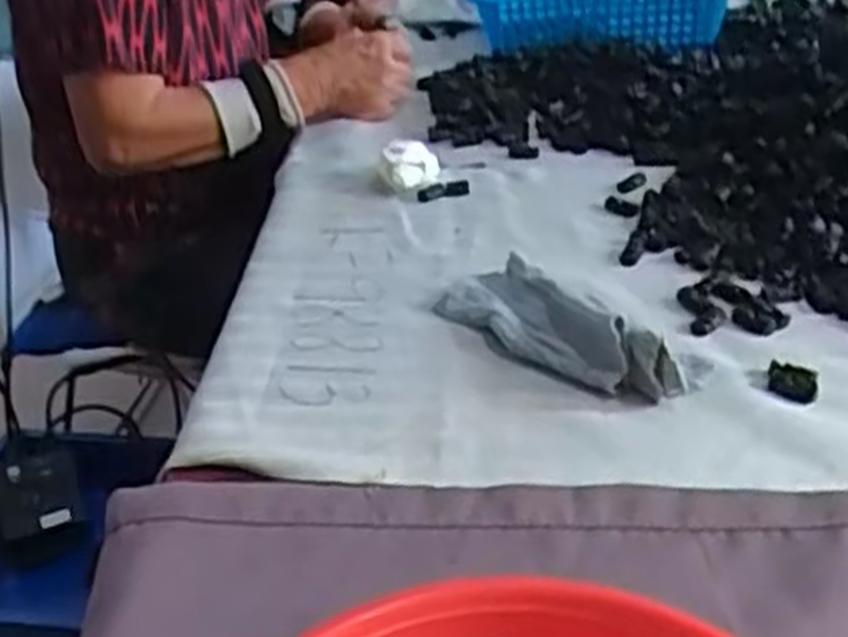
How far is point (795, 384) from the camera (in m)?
0.632
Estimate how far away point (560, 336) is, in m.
0.649
